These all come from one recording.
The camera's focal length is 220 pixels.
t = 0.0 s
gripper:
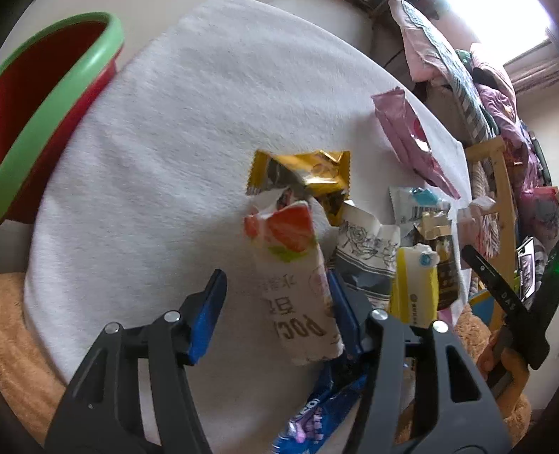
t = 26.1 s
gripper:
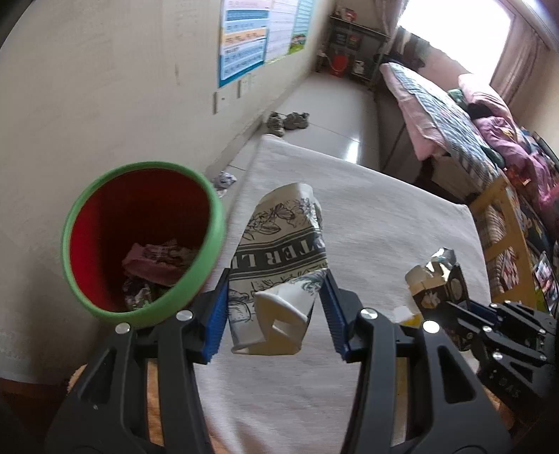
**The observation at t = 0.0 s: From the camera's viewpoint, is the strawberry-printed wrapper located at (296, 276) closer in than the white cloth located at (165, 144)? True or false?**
True

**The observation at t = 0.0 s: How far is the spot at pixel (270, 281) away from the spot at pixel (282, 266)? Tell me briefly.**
Somewhere around 1.0 cm.

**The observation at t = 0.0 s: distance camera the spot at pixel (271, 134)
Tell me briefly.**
Looks like 14.9 cm.

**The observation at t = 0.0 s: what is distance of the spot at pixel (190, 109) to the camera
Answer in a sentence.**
That's 12.8 cm.

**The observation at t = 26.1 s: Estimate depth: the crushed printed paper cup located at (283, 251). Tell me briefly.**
10.7 cm.

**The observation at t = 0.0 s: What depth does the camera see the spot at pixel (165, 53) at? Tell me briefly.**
Roughly 12.2 cm.

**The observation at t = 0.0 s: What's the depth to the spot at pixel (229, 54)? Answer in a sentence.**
It's about 14.5 cm away.

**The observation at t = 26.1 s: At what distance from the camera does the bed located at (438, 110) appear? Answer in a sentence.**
I'd say 69.1 cm.

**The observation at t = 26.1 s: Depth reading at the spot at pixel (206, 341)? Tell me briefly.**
About 6.8 cm from the camera.

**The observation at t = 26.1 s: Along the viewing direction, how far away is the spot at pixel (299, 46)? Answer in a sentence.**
That's 114.2 cm.

